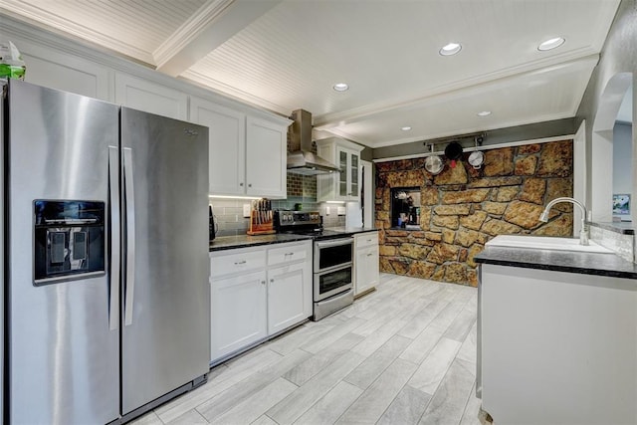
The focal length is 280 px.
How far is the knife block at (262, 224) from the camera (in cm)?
320.5
